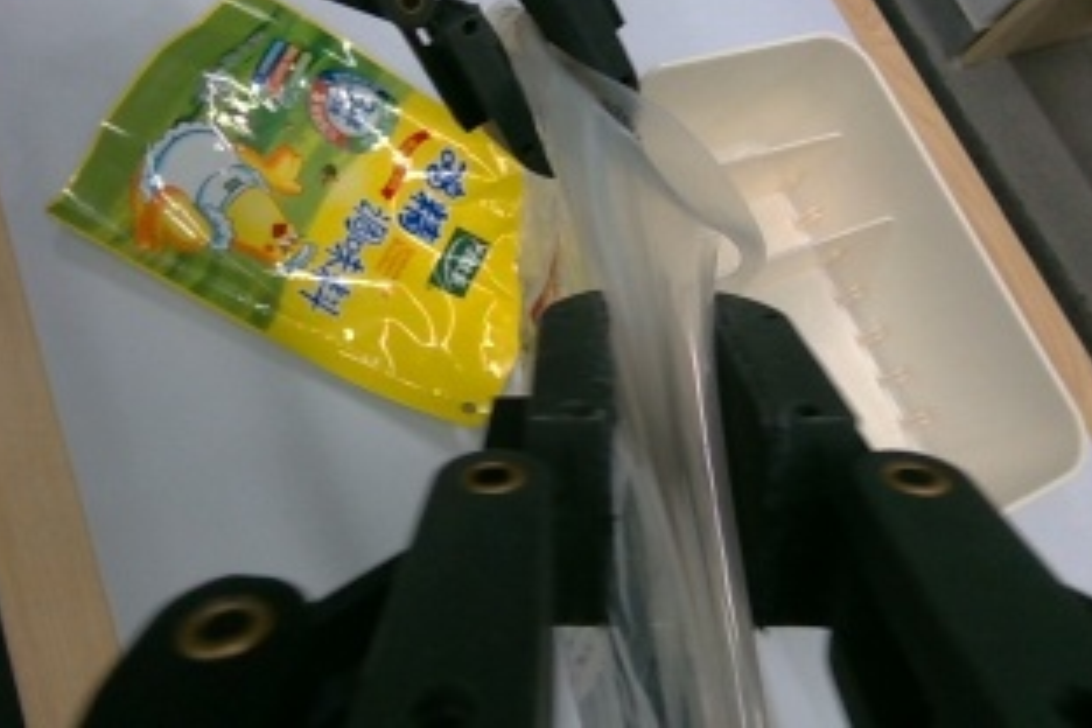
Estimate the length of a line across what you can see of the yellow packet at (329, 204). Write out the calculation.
Real span ≈ 13.9 cm
Opposite edges: (257, 329), (401, 81)
Span in pixels = sqrt((401 - 257)^2 + (329 - 81)^2) = 287 px
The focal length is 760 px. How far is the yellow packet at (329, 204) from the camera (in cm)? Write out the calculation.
Distance = focal length * real span / span in pixels = 760 * 13.9 / 287 = 36.8 cm
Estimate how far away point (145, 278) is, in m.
0.325
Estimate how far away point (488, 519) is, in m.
0.064
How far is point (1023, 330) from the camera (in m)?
0.341
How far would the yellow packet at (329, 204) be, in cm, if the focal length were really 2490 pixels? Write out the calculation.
Distance = focal length * real span / span in pixels = 2490 * 13.9 / 287 = 120.6 cm
